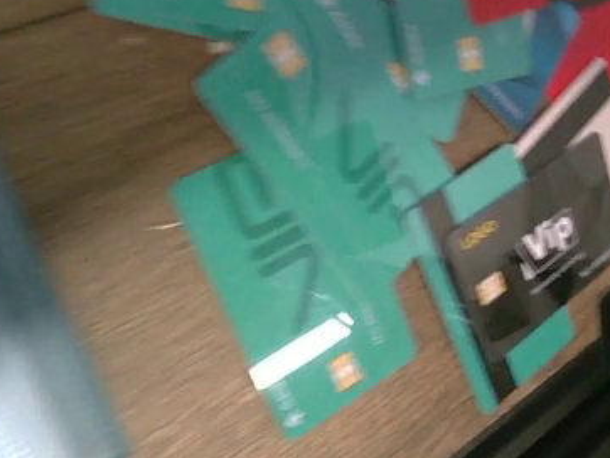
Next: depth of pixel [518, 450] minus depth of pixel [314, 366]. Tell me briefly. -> Something like 4.6cm.
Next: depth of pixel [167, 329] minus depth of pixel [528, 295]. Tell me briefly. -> Something like -6.3cm.
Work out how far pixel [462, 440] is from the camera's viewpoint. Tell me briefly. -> About 23.4cm.
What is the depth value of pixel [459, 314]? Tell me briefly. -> Pixel [459, 314] sits about 22.8cm away.
